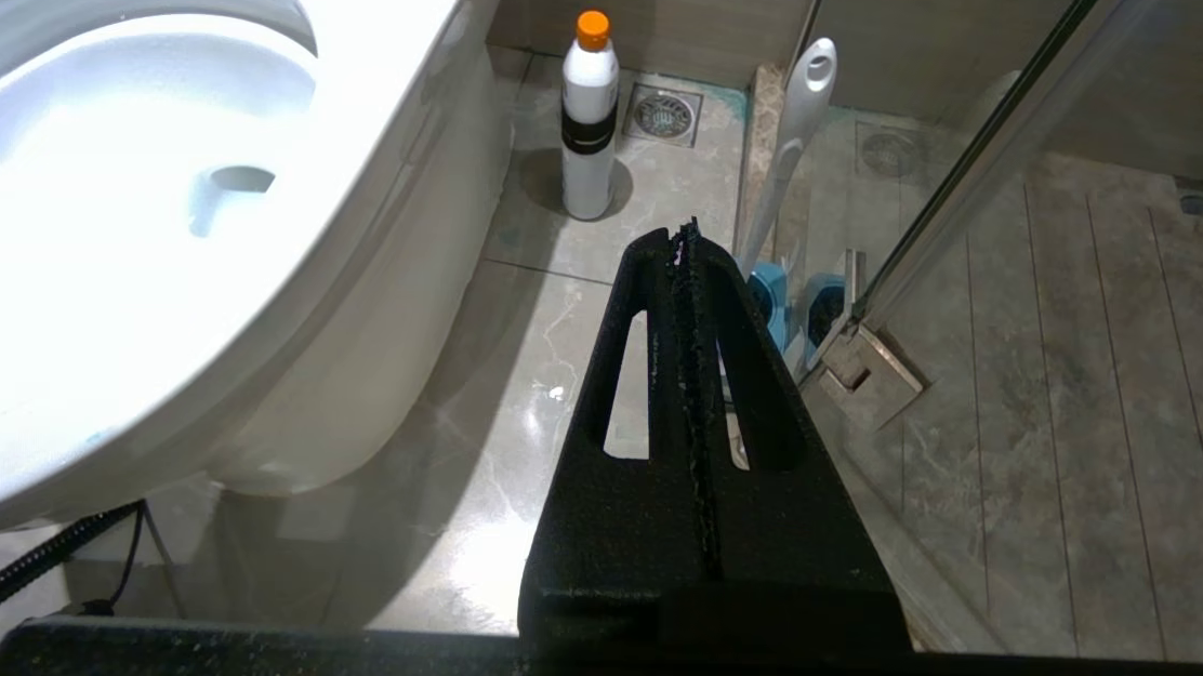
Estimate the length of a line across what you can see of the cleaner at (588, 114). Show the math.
Physical span ≈ 5.7 cm
Edge pixels: (561, 114), (615, 115)
Apparent span = √((615 − 561)² + (115 − 114)²) = 54 px
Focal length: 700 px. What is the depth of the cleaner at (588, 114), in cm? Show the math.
Distance from the camera = focal length × physical span ÷ apparent span = 700 × 5.7 ÷ 54 = 73.9 cm
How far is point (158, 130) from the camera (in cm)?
57.4
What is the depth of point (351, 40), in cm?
45.6
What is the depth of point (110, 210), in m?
0.553
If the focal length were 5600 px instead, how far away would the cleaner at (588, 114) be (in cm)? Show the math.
Distance from the camera = focal length × physical span ÷ apparent span = 5600 × 5.7 ÷ 54 = 591.1 cm
